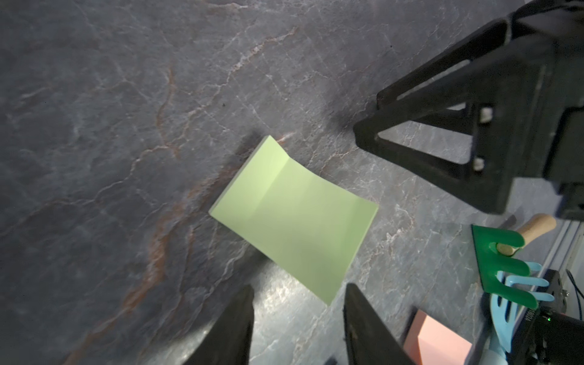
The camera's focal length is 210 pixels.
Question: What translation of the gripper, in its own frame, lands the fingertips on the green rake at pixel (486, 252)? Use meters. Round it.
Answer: 0.20 to the right, 0.07 down and 0.10 forward

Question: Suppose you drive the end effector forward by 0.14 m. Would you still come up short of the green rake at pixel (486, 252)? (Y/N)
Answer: N

